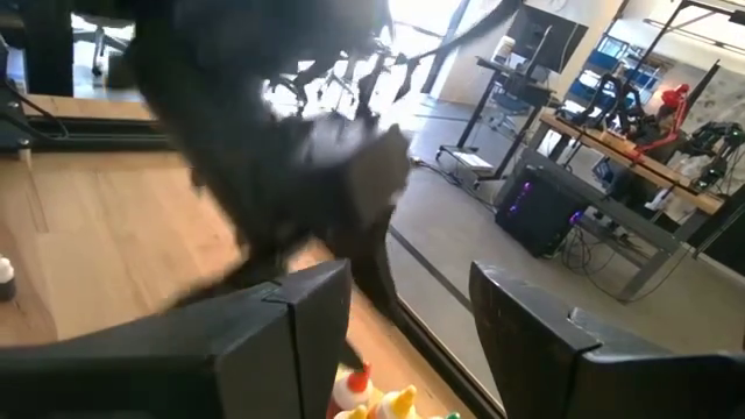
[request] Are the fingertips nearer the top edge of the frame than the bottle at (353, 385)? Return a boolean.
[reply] true
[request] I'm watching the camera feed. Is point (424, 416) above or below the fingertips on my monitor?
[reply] below
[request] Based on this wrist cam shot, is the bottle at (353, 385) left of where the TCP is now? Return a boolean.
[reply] true
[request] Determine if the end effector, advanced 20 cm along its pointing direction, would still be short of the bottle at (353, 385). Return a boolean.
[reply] false
